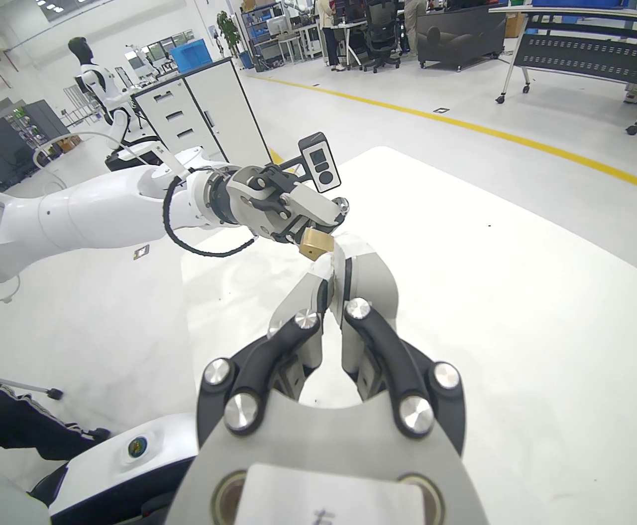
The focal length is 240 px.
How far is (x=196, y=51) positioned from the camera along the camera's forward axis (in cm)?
224.8

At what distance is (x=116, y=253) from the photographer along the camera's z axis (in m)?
2.164

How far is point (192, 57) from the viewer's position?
2252 mm

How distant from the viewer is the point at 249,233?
551 millimetres

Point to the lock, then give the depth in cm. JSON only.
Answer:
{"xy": [315, 244], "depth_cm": 18.4}

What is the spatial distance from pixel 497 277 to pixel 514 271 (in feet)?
0.088

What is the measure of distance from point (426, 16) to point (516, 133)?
330.9 cm

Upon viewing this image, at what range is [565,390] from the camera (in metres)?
0.227

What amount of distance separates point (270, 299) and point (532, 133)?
8.271ft

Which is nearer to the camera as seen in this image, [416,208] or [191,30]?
[416,208]

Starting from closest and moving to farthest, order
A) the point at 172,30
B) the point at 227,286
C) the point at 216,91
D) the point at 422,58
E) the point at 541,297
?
the point at 541,297 < the point at 227,286 < the point at 216,91 < the point at 422,58 < the point at 172,30

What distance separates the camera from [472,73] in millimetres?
3199

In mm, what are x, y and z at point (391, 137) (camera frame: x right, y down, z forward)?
(728, -1200, 2386)

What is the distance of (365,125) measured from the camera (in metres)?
2.771

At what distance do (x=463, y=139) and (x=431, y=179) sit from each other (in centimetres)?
199.4

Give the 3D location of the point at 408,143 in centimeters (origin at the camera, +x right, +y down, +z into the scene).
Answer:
(83.8, -106.1, 222.0)

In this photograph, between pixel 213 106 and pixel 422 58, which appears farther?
pixel 422 58

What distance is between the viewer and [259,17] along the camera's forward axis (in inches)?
187.02
